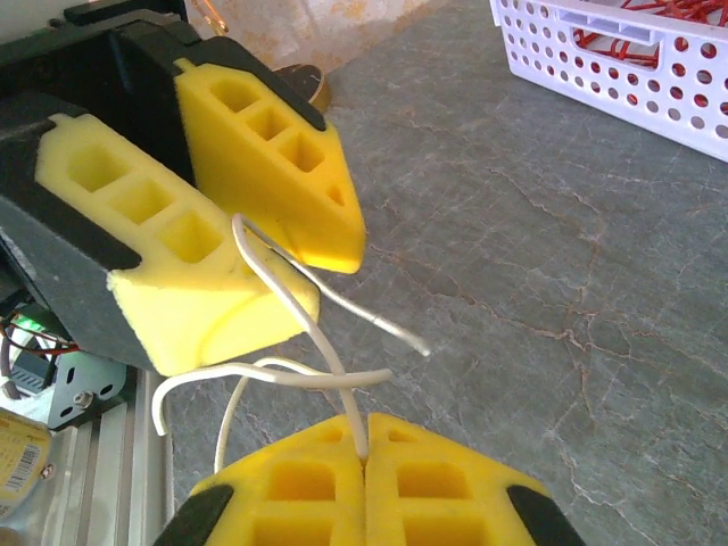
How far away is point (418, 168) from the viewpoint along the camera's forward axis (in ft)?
1.186

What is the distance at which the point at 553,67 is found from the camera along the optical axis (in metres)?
0.331

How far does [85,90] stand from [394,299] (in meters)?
0.209

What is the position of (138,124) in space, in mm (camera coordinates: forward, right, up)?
(125, -65, 41)

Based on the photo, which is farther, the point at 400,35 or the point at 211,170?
the point at 400,35

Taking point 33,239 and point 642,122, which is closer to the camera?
point 33,239

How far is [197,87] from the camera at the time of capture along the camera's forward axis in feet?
0.357

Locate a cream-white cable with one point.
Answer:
(331, 357)

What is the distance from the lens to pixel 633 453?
0.189 meters

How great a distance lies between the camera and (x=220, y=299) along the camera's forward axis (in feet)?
0.283

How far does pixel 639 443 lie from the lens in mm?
190

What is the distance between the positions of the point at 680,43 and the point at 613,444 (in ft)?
0.687

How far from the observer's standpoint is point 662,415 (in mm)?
193

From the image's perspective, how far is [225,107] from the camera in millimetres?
110

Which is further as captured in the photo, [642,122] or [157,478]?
[642,122]

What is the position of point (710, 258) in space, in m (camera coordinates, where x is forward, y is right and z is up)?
(0.227, 0.176, 0.005)

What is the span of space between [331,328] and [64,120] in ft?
0.716

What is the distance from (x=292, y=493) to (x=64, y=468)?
1.056 feet
